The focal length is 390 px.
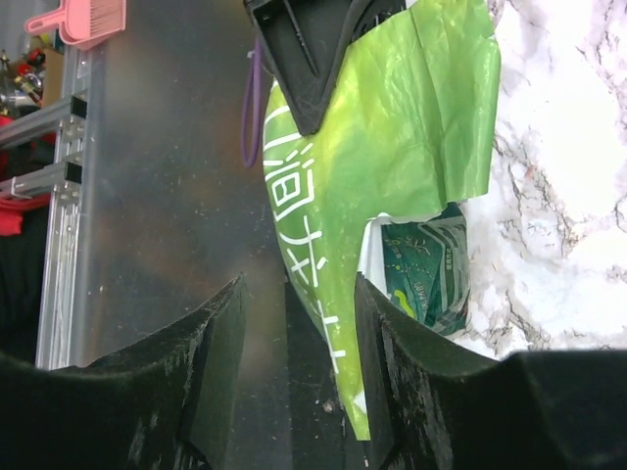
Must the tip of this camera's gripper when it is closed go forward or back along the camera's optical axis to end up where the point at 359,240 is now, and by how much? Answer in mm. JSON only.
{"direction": "forward", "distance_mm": 59}

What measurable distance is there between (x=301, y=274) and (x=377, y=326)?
0.440ft

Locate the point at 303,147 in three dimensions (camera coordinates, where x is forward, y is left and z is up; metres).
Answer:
(0.241, 0.008, 0.056)

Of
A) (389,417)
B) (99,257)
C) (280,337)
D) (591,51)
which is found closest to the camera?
(389,417)

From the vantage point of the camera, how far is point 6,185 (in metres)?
0.682

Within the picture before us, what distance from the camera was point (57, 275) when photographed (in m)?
0.614

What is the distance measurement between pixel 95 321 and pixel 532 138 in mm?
600

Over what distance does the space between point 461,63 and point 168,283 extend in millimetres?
443

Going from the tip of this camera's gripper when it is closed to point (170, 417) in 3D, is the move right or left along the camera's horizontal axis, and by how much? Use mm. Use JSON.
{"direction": "left", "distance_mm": 21}

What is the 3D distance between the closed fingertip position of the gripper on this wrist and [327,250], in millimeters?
69

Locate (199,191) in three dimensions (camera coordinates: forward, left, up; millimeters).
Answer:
(508, 154, 60)

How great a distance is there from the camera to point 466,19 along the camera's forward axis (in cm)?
18.9

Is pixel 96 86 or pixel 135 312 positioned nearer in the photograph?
pixel 135 312

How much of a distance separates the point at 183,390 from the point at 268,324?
1.178 ft

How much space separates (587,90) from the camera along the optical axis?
324 millimetres

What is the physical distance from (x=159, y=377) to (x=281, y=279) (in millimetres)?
366

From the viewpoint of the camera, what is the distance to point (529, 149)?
338 mm

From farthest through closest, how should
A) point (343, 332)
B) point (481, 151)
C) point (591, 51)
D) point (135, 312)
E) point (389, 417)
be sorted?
1. point (135, 312)
2. point (591, 51)
3. point (343, 332)
4. point (481, 151)
5. point (389, 417)

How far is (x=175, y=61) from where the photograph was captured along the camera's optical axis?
1.861 ft

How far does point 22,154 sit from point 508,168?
2.740ft

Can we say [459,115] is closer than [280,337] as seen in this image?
Yes

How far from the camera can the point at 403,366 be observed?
0.239 ft

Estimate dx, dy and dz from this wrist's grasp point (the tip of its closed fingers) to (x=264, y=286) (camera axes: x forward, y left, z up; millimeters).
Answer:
(290, 53, -37)

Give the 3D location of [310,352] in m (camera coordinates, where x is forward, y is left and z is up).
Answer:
(0.402, 0.006, -0.121)

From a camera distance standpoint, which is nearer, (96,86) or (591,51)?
(591,51)

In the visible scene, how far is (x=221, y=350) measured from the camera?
107 millimetres

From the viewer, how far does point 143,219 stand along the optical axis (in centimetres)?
54.8
